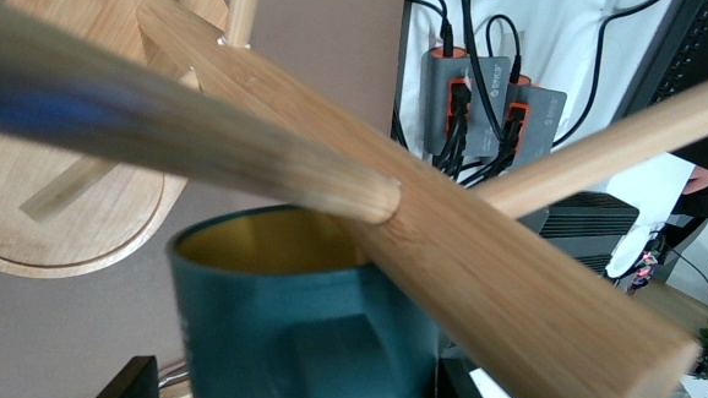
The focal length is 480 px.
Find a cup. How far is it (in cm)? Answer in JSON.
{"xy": [305, 371], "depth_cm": 10.4}
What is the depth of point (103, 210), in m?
0.310
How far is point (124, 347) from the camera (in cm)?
38.7
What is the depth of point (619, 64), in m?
0.569
